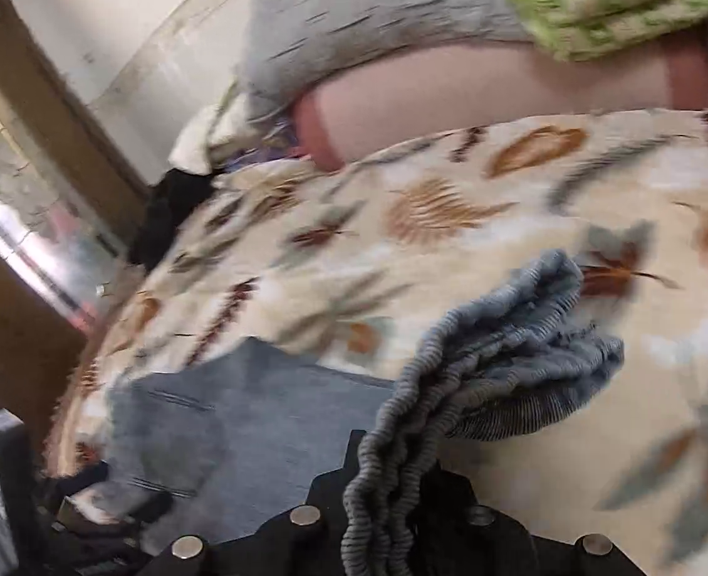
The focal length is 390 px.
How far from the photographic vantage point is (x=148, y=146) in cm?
130.5

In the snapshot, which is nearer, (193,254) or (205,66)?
(193,254)

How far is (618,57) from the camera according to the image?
40.7 cm

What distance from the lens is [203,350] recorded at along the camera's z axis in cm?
50.0

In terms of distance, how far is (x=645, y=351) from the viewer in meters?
0.217

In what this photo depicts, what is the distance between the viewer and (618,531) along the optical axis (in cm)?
14.8

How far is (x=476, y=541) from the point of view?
65mm

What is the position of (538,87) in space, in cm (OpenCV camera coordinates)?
(28.0, -33.0, 50.2)

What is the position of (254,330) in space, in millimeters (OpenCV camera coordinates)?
(-126, 52, 471)

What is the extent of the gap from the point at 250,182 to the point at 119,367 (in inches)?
18.50

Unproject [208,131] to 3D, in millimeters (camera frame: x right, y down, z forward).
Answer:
(-352, -383, 829)

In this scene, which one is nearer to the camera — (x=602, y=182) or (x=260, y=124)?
(x=602, y=182)

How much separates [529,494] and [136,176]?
1.583m

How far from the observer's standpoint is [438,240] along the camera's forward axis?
420 mm

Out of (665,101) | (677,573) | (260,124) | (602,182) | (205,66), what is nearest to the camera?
(677,573)

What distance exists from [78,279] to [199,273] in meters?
0.815

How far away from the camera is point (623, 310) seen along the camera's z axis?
0.248 metres

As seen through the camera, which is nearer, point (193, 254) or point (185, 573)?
point (185, 573)

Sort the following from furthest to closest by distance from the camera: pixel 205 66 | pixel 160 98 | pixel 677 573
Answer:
pixel 160 98
pixel 205 66
pixel 677 573

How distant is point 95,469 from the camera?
0.880 feet

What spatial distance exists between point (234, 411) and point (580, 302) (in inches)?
13.07

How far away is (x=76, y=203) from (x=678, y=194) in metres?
1.572

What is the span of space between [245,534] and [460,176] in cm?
48.8
